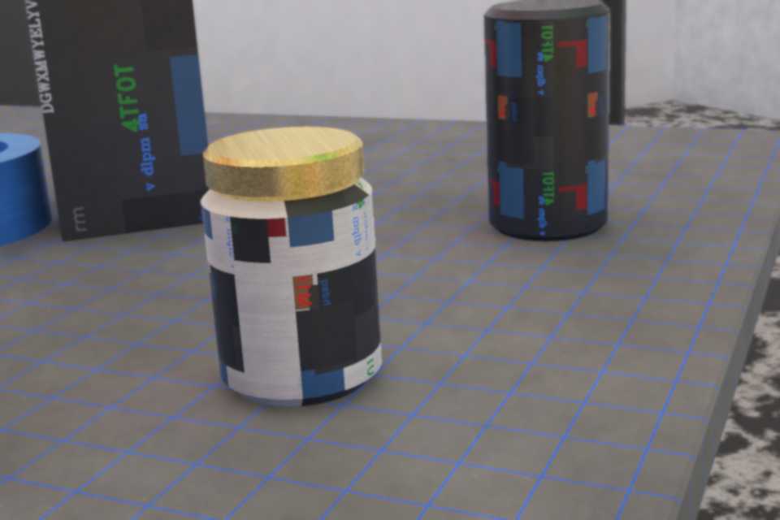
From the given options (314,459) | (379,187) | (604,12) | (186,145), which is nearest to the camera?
(314,459)

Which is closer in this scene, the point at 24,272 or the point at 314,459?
the point at 314,459

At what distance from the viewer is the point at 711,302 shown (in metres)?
0.499

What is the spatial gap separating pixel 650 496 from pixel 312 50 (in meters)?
3.846

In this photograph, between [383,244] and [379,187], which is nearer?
[383,244]

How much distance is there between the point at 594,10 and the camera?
0.564m

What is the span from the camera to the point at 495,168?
1.965 feet

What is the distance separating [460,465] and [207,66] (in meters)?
3.675

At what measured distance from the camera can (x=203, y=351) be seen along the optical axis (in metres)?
0.476

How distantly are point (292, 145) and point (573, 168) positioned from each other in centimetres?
21.7

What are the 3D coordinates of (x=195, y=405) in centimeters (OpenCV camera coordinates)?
(-7.5, 5.6, 42.6)

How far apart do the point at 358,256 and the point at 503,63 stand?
20.5cm

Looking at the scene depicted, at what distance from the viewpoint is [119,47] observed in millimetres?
621

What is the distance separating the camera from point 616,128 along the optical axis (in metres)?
0.855

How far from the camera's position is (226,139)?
1.395ft

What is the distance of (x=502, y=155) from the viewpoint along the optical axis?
591 mm

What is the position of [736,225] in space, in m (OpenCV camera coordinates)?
(0.189, -0.019, 0.606)
